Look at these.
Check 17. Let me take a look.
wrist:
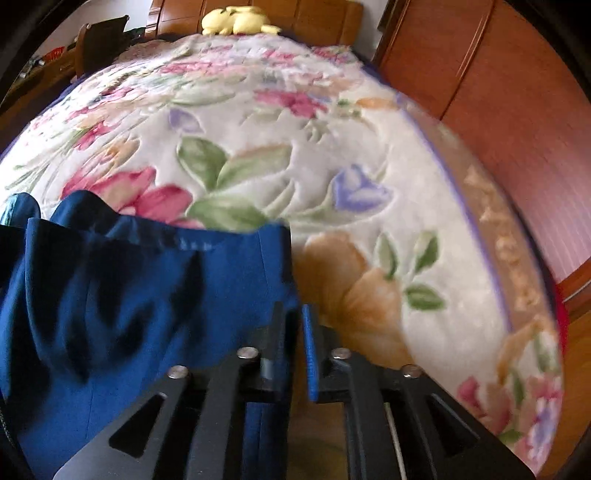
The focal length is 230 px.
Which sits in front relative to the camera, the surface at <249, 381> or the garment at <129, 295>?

the surface at <249, 381>

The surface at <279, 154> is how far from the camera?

21 cm

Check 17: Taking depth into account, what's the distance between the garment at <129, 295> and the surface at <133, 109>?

29 cm

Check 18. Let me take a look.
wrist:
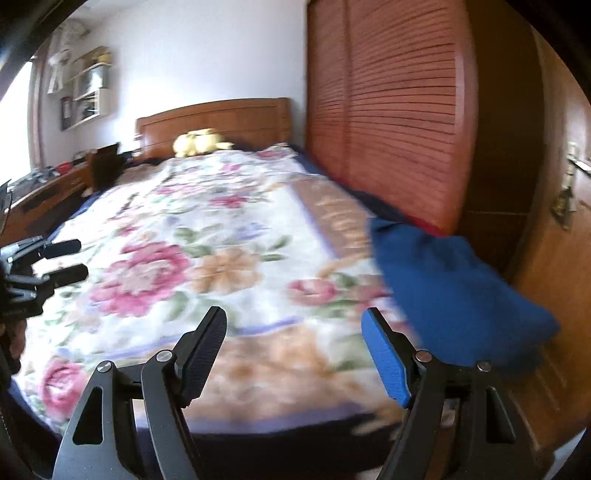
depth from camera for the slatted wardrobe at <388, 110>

50 cm

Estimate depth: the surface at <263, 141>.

173 cm

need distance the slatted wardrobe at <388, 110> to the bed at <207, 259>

59 cm

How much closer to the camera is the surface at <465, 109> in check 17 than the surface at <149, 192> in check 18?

29 cm

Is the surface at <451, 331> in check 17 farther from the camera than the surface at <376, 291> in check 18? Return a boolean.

false

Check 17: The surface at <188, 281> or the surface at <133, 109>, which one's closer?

the surface at <188, 281>

